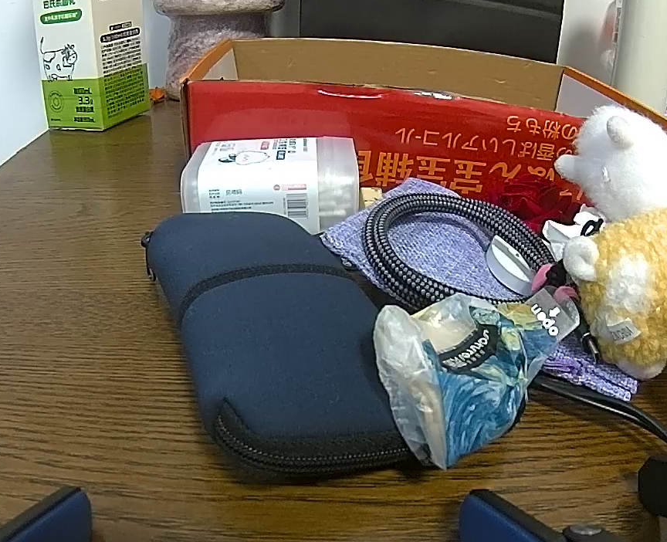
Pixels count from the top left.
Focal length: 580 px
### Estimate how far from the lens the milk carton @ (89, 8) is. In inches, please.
roughly 16.1 inches

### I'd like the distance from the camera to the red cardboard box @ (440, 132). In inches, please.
roughly 12.2 inches

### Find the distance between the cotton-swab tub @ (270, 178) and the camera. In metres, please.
roughly 0.260 metres

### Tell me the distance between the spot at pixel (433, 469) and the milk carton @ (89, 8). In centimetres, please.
roughly 43.3 centimetres

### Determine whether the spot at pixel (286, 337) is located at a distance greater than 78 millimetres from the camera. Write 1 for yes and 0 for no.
1

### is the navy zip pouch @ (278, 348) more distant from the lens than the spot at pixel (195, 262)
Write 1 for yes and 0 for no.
0

